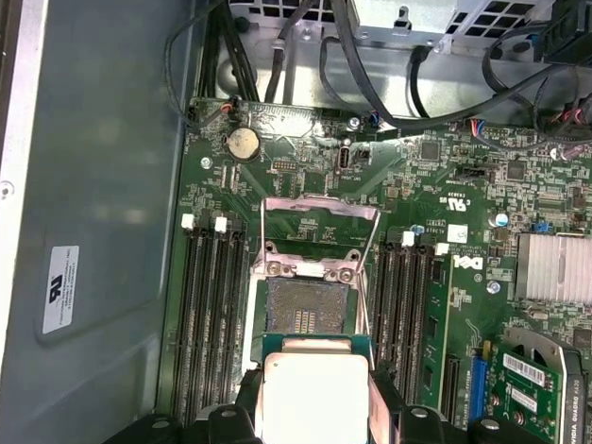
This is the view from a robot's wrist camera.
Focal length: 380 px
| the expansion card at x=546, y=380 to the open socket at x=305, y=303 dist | 0.13 m. |
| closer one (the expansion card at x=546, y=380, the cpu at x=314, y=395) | The cpu. |
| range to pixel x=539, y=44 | 0.21 m. |
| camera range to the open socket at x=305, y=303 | 0.24 m. |
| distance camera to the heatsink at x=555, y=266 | 0.24 m. |
